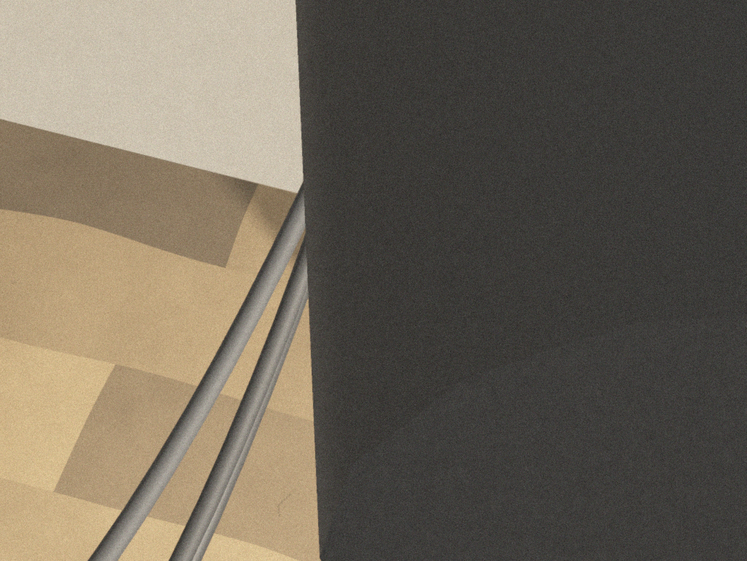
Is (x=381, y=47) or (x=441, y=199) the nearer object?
(x=441, y=199)

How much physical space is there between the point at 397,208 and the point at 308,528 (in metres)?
0.61

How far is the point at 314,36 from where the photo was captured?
1.034ft

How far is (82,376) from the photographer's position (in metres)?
0.92

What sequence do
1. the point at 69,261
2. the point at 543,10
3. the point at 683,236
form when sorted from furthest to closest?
1. the point at 69,261
2. the point at 543,10
3. the point at 683,236

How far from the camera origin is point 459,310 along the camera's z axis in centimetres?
25.7

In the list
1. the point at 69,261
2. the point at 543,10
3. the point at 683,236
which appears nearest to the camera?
the point at 683,236

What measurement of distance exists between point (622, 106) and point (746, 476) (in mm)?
45

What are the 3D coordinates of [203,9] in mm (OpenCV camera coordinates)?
(-150, -238, 2089)

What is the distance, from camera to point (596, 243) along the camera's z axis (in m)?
0.25

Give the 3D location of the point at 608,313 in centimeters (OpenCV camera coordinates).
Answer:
(2.5, 0.3, 24.7)

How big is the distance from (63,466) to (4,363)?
55 mm

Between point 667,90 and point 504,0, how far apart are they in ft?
0.09

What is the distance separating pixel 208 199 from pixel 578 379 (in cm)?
72.8

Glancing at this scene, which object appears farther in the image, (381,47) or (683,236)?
(381,47)

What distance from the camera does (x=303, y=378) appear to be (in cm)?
91.8

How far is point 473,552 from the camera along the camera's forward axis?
280mm

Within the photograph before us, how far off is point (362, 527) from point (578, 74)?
58 mm

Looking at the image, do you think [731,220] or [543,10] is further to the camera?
[543,10]

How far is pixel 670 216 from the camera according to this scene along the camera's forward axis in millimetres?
253

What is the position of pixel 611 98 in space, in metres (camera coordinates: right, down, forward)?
(0.027, -0.020, 0.264)

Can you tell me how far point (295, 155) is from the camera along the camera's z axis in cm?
198.5

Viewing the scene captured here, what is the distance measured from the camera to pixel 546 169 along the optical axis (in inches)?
10.31
